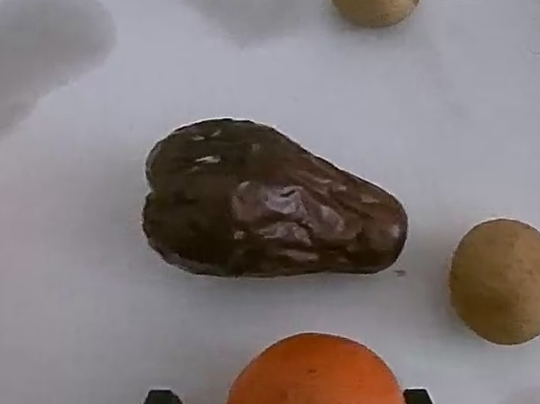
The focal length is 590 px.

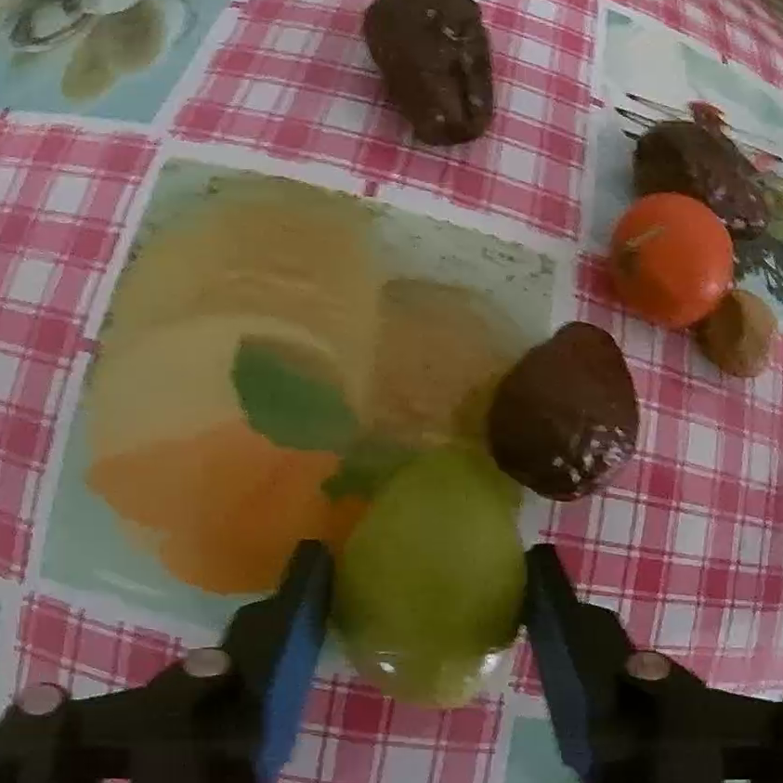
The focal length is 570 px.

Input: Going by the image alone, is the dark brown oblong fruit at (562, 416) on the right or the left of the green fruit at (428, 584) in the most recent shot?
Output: Right
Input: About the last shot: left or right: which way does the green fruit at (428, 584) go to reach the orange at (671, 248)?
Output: Right
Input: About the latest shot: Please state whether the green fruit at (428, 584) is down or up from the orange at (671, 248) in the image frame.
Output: Down
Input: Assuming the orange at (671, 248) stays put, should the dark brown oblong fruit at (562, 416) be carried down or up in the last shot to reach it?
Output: Up
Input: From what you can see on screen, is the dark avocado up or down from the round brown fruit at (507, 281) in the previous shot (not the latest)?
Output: Up
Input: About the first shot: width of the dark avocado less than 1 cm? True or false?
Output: False
